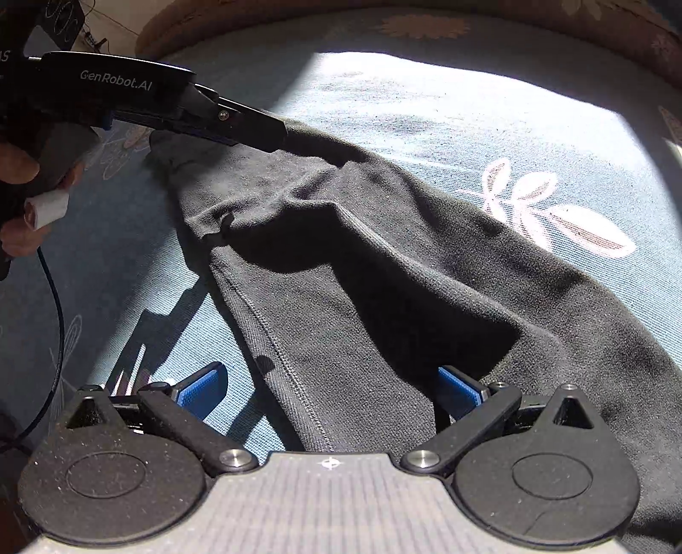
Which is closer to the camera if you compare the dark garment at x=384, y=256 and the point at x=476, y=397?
point at x=476, y=397
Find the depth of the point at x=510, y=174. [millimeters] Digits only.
168
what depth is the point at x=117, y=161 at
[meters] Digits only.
0.388
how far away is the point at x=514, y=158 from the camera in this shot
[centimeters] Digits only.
17.3
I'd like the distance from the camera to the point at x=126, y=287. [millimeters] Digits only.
234
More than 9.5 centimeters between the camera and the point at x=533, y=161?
yes
